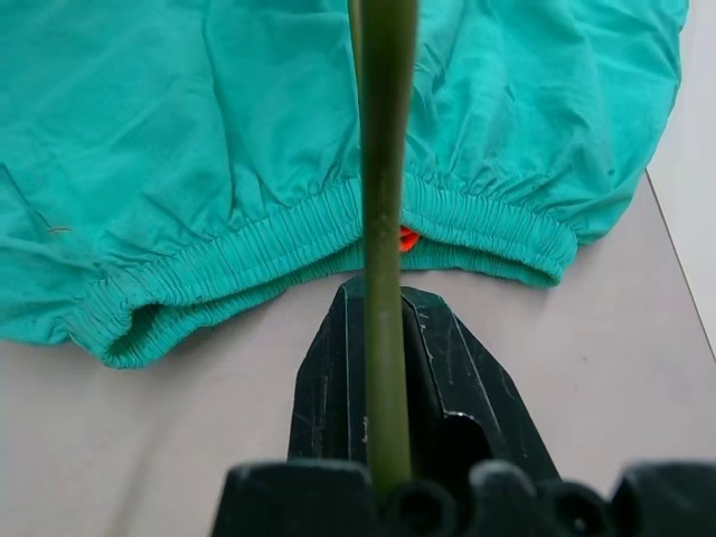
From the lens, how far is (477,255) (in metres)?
0.20

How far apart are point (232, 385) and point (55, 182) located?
0.365 ft

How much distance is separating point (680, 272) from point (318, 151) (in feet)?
0.69

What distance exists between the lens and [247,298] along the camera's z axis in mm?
167

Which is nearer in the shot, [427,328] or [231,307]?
[427,328]

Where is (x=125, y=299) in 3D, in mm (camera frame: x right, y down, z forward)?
(-78, 11, 149)

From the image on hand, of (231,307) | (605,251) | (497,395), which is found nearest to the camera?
(497,395)

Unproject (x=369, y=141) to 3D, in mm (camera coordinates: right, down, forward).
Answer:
(2, -16, 58)

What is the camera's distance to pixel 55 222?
170 mm

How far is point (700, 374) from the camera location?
0.23 metres

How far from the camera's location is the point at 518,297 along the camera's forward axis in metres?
0.21

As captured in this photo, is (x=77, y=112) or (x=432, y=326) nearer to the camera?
(x=432, y=326)

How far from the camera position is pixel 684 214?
0.822 ft

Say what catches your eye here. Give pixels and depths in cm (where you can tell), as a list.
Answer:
- elastic waistband (280, 239): 16.7 cm
- wire (384, 167)

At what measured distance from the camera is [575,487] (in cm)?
5.0

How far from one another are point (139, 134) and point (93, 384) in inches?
4.16

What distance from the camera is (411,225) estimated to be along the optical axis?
0.17 metres

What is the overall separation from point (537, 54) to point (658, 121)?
0.07 metres
